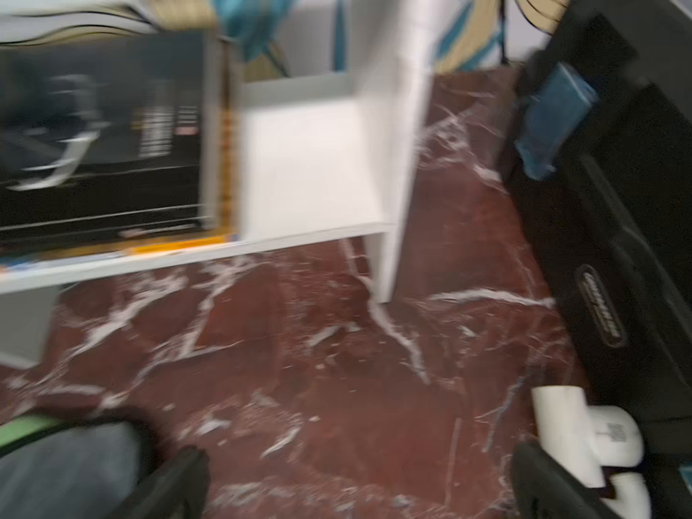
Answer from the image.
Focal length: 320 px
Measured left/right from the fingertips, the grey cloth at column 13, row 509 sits 24.3 centimeters to the left.
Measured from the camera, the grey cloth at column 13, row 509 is 22.1 centimeters away.
